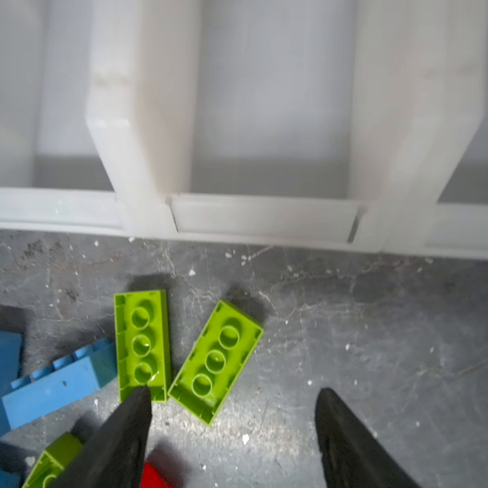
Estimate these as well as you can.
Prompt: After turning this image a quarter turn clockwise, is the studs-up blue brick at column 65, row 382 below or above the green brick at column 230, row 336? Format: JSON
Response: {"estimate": "above"}

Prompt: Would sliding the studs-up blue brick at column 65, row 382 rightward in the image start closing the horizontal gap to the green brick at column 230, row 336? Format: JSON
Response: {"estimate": "yes"}

